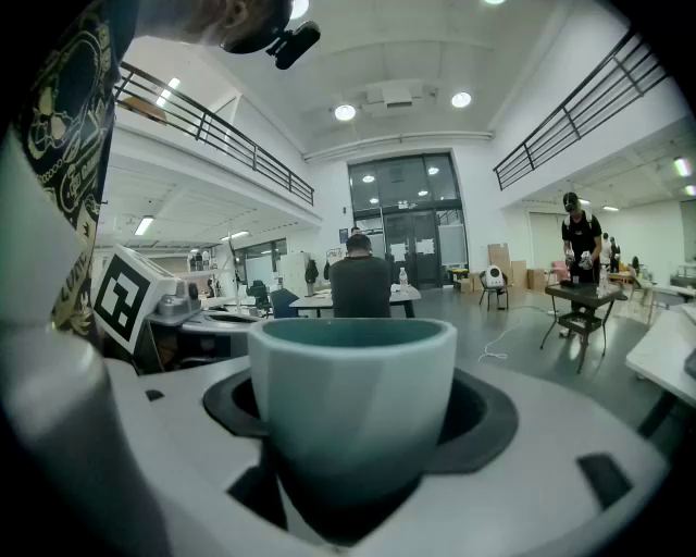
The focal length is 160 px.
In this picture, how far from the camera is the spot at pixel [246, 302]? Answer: 388.8 cm
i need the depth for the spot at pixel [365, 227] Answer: 505.3 cm
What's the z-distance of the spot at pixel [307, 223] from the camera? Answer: 463.3 cm
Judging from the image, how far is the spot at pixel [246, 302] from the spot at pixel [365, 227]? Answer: 410.5 cm
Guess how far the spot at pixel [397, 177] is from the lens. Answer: 472.6 cm
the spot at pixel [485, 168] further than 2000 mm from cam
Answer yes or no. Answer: Yes
